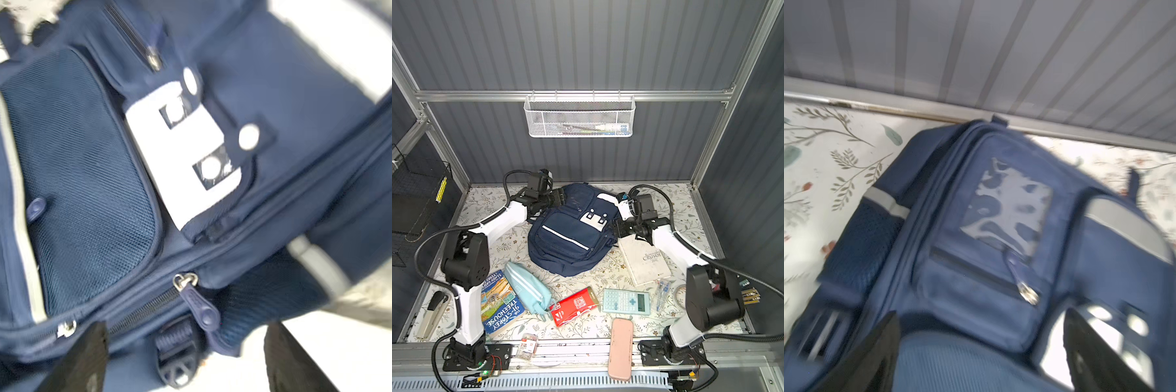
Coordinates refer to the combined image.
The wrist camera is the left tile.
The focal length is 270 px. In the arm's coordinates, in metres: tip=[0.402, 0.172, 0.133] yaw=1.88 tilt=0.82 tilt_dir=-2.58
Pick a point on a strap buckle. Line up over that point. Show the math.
Strap buckle: at (176, 361)
Where the gripper would land: (216, 312)
Offset right in the image ≈ -0.023 m
Offset up in the image ≈ -0.024 m
Image right, in the arm's axes = (cos(yaw), sin(yaw)) = (cos(1.88), sin(1.88)) = (-0.304, 0.953)
Image up, in the arm's axes = (-sin(yaw), cos(yaw)) = (-0.953, -0.304)
Move = offset right × image right + offset up × image up = -0.023 × (-0.304, 0.953) + (-0.024) × (-0.953, -0.304) = (0.030, -0.015) m
Target = tip + move = (0.402, 0.172) + (0.030, -0.015) = (0.432, 0.157) m
Distance to move = √(0.030² + (-0.015)²) = 0.034 m
Already lined up (within 0.02 m)? 0.034 ≥ 0.02, so no
